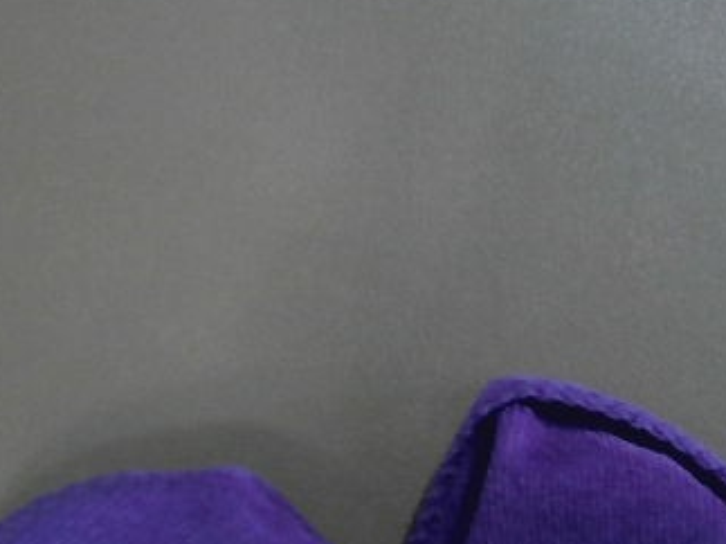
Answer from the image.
Operator: From where this photo was taken, how far away is the surface at <506, 138>?
Robot: 19.9 centimeters.
Operator: is the surface at <524, 273> further away than 9 centimeters from cam
Robot: Yes.
Operator: How far would I have to move to get from the surface at <115, 12> to the surface at <257, 12> in a straight line?
Robot: 2.7 centimeters.
Operator: Please verify whether the lens is less than 30 centimeters from the surface at <554, 318>.
Robot: Yes.
Operator: is the surface at <167, 3> closer than 30 centimeters to the camera
Robot: Yes.
Operator: Give me the depth of the surface at <257, 12>.
Robot: 20.7 centimeters.
